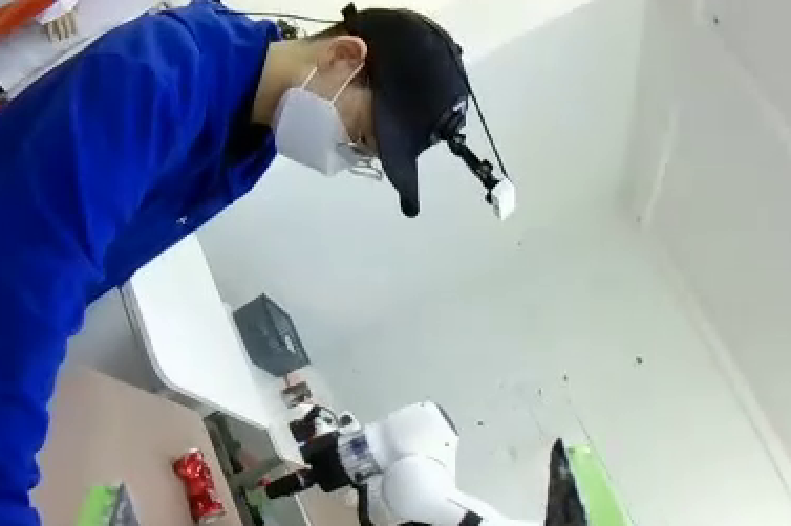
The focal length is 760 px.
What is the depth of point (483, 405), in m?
3.785
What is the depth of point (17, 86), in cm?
151.0
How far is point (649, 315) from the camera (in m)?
3.636
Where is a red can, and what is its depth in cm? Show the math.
Pixel: (191, 468)
Opposite edges: (186, 454), (212, 520)
Span in the image = √((212 − 186)² + (520 − 454)²) = 71 px
Physical span ≈ 12.3 cm
Depth = focal length × physical span ÷ span in the image = 760 × 12.3 ÷ 71 = 131.7 cm
